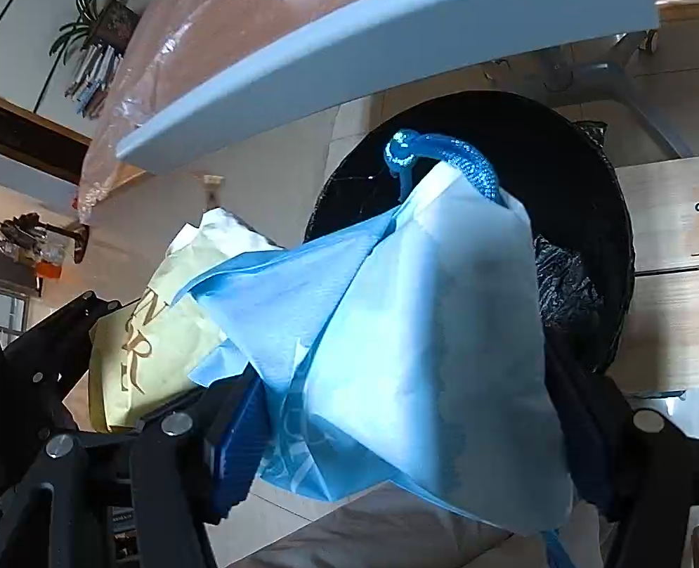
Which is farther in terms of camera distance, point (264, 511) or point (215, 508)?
point (264, 511)

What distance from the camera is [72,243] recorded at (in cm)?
319.0

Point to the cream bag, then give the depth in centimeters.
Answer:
[152,342], 16.3 centimeters

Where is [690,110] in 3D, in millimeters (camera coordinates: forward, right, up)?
(662, 729, 362)

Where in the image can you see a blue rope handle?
(469, 159)

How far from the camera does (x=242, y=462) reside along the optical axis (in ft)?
0.278

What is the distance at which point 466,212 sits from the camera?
88 millimetres

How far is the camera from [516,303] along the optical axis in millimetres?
85

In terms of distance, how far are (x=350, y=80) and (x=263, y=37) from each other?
0.078 metres

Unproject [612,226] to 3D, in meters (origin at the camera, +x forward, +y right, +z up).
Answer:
(0.206, 0.144, 0.029)

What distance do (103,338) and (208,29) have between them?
20.8 centimetres

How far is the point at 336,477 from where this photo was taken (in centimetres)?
10.5

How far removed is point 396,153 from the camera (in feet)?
0.354

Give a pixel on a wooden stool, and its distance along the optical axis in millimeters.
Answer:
(687, 266), 349 millimeters

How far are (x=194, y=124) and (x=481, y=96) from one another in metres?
0.180

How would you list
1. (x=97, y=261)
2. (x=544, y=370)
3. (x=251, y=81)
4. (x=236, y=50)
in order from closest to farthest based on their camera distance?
(x=544, y=370) < (x=251, y=81) < (x=236, y=50) < (x=97, y=261)

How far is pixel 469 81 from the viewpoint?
39.18 inches

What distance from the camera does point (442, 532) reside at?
39.0cm

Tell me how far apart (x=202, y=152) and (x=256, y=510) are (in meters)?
1.399

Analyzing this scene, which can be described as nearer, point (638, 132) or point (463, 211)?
point (463, 211)
